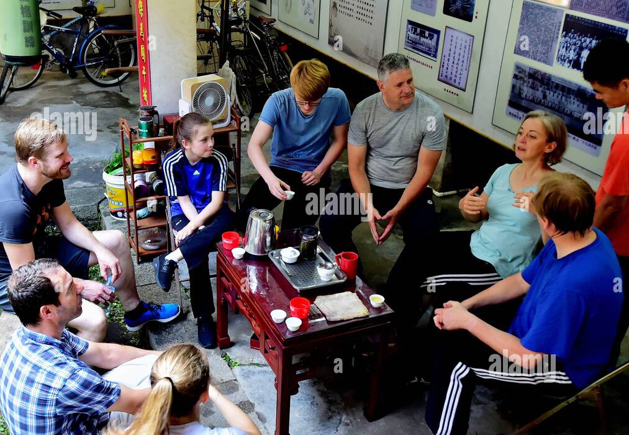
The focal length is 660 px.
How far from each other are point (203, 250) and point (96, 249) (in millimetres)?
614

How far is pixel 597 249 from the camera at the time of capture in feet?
8.87

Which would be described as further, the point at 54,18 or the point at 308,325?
the point at 54,18

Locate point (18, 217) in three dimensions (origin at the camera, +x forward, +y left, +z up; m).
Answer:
(3.38, 1.50, 0.00)

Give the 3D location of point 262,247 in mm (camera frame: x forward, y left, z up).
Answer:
(3663, 290, -167)

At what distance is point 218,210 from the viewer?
426cm

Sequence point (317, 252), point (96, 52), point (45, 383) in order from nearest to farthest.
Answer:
point (45, 383) < point (317, 252) < point (96, 52)

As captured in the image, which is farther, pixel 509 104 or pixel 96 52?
pixel 96 52

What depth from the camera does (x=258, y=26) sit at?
8.21 meters

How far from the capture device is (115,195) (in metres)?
5.09

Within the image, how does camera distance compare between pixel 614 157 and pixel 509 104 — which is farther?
pixel 509 104

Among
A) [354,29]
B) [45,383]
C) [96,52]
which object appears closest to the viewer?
[45,383]

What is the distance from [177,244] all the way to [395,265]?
4.63ft

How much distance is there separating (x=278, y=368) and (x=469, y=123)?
11.1ft

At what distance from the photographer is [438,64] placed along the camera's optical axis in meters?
5.89

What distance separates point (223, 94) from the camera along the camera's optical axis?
504 cm

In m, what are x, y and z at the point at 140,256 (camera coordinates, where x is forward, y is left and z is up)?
(4.83, 1.27, -0.29)

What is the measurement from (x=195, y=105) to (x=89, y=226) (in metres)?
1.44

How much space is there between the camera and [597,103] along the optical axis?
445 cm

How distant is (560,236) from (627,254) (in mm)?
989

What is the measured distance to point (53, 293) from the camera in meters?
2.57

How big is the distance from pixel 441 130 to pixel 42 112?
507cm

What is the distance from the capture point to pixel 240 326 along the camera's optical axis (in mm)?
4157
